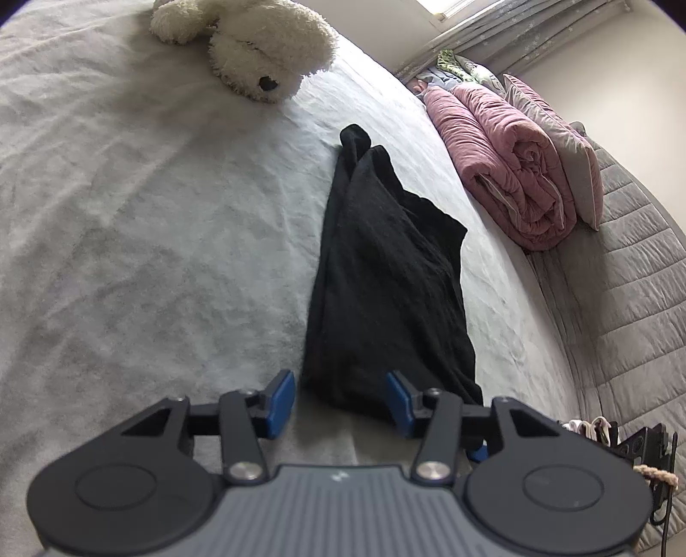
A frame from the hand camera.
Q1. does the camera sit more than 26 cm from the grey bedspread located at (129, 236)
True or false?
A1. false

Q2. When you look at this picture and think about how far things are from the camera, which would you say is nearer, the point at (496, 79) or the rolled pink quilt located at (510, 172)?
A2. the rolled pink quilt located at (510, 172)

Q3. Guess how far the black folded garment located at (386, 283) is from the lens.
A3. 25.1 cm

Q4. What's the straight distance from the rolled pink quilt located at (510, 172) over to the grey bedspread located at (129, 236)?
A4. 95.5 cm

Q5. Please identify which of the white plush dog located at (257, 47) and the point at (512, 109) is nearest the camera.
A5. the white plush dog located at (257, 47)

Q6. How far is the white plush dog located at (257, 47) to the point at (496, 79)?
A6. 174.3 cm

